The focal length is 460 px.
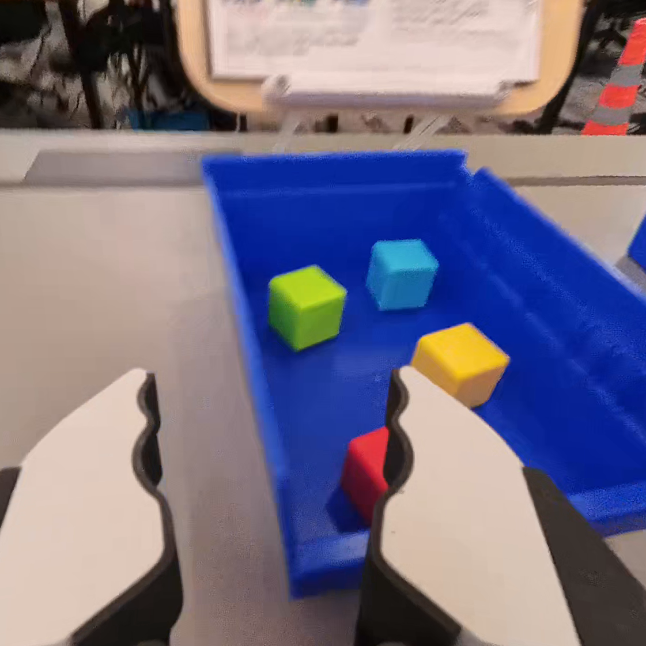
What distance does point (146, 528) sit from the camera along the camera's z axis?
6.9cm

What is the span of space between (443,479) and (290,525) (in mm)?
99

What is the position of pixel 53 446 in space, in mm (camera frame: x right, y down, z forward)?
(-55, 25, 86)

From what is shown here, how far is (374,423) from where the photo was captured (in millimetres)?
304

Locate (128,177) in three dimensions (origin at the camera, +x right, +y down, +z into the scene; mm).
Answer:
(-233, -165, 568)

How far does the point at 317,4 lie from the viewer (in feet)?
1.372

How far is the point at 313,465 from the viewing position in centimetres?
27.1

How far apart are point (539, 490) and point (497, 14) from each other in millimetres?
477

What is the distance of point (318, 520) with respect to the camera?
0.793 feet

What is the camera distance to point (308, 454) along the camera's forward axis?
10.91 inches

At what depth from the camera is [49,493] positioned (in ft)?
0.244

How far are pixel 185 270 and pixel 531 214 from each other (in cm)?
27.6

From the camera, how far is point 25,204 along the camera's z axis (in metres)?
0.494

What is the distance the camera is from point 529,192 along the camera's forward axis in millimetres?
631

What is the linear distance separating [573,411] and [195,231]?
1.217 ft

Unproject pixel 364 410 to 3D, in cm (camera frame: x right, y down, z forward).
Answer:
(2.7, 6.2, 31.1)
